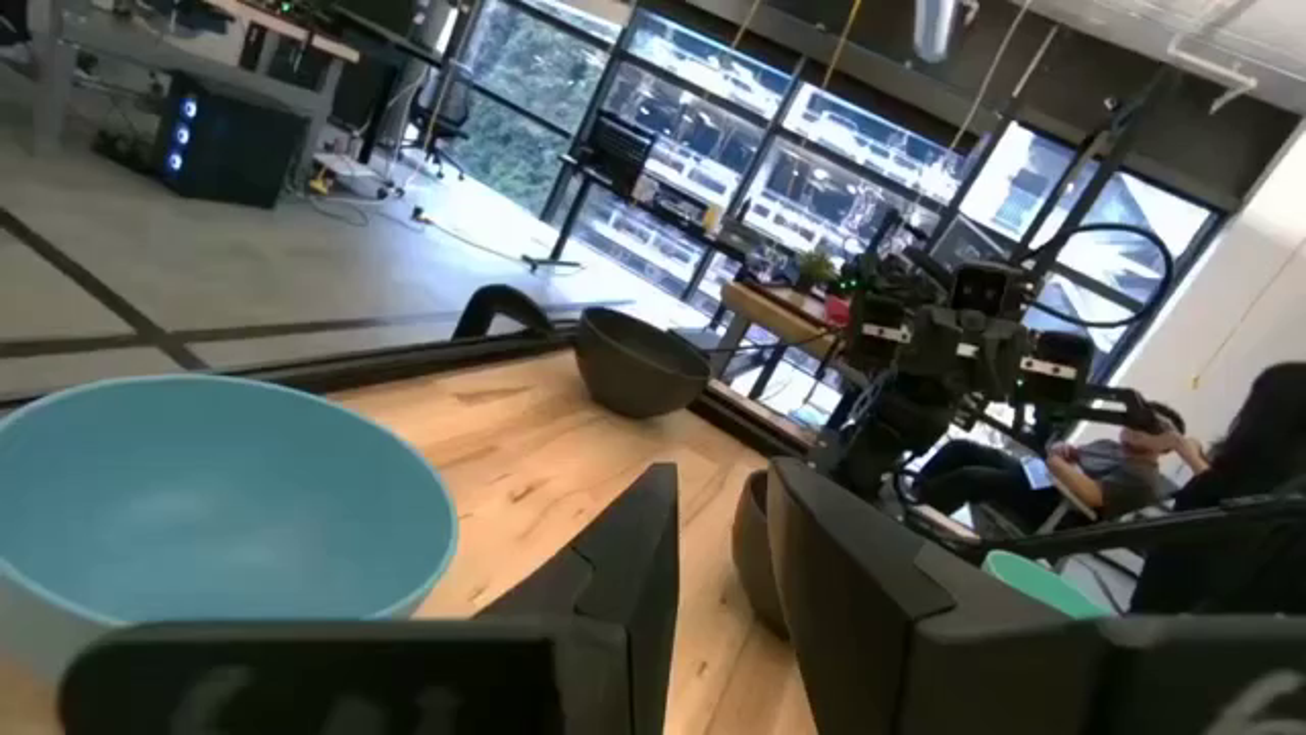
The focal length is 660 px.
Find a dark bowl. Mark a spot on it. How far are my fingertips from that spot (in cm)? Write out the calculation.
Where the fingertips would meet: pixel (720, 489), depth ~ 11.0 cm
Dark bowl: pixel (645, 370), depth ~ 62.6 cm
Forward = object depth - fingertip depth = 62.6 - 11.0 = 51.6 cm
Right of the fingertips ~ -2.3 cm
Down from the fingertips ~ -2.2 cm
Total distance = sqrt(forward**2 + right**2 + down**2) = sqrt(51.6**2 + (-2.3)**2 + (-2.2)**2) = 51.7 cm
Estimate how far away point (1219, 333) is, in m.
4.34
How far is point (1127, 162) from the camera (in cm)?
447.5
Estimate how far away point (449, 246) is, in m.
4.21
